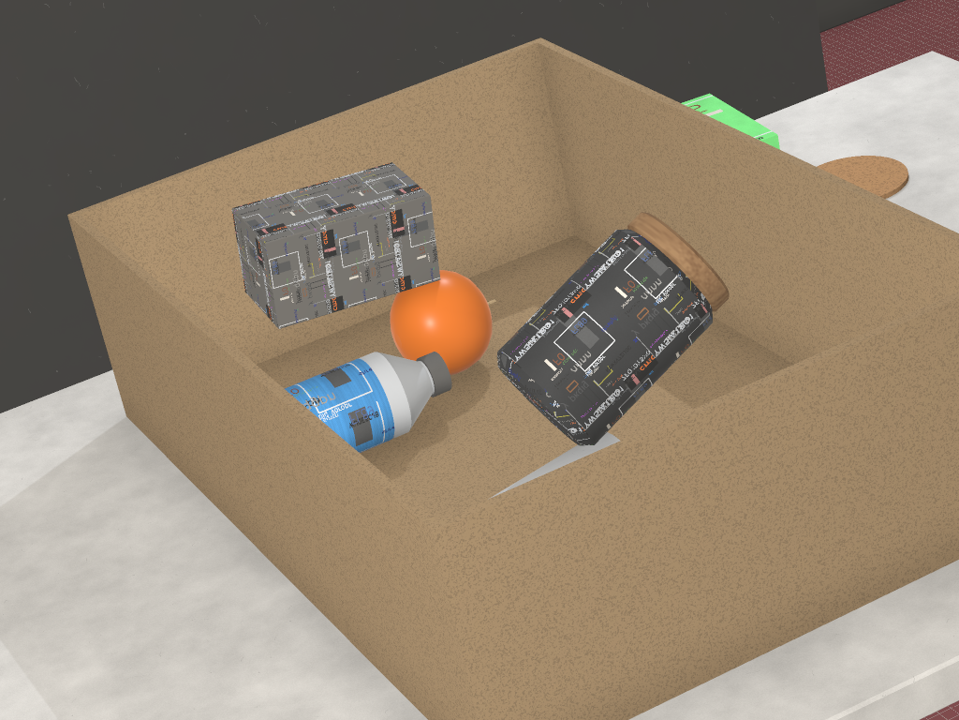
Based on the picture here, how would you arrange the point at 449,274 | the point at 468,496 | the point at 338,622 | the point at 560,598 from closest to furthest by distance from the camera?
the point at 560,598, the point at 338,622, the point at 468,496, the point at 449,274

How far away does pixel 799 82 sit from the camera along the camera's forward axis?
8.094ft

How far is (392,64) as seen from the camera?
2265mm

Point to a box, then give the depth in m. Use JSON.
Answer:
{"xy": [336, 245], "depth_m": 1.803}

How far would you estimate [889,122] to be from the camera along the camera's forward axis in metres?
2.146

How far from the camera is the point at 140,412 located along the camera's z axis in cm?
188.9

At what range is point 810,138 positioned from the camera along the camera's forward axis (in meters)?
2.148

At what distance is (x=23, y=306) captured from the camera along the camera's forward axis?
2.186 m

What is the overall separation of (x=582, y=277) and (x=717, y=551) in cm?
20.2

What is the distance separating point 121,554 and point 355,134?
15.25 inches

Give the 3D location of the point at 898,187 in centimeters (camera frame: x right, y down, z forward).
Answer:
(33.1, -13.6, 202.2)

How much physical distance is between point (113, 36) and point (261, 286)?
1.366ft

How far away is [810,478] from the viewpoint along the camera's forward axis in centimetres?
147.3

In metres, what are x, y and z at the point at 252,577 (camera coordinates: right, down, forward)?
(-0.150, 0.144, 1.691)

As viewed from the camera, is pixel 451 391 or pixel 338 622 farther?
pixel 451 391

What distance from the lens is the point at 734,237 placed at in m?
1.809

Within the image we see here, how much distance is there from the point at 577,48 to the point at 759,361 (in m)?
0.613

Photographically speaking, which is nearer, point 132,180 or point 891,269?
point 891,269
